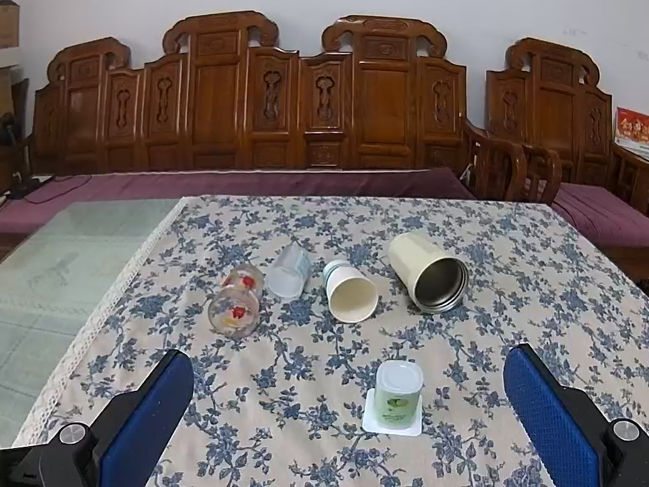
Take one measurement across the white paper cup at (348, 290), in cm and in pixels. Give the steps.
Physical size ≈ 6.9 cm
Edge pixels: (326, 295), (376, 286)
Apparent size = sqrt((376 - 326)^2 + (295 - 286)^2) = 51 px
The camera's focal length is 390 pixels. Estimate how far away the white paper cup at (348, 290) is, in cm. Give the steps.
Distance from the camera = focal length * physical size / apparent size = 390 * 6.9 / 51 = 52.8 cm
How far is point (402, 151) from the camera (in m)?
1.56
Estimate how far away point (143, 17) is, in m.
1.37
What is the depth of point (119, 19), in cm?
135.4
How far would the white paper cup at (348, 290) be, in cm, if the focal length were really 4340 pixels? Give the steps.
Distance from the camera = focal length * physical size / apparent size = 4340 * 6.9 / 51 = 587.2 cm
